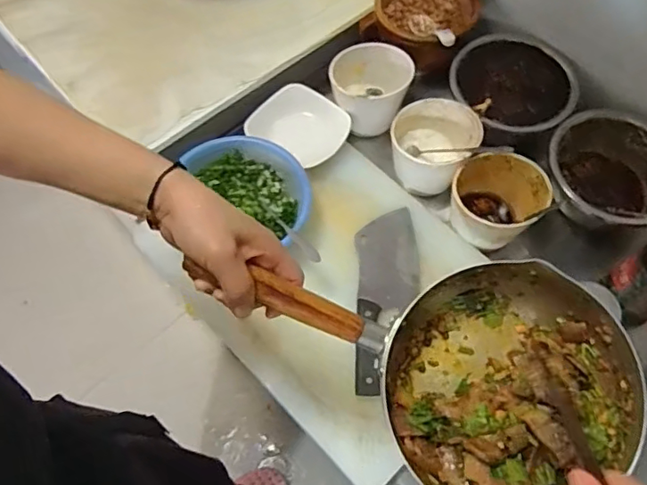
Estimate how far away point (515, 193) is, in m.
0.663
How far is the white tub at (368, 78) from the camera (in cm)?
79.8
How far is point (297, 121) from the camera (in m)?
0.761
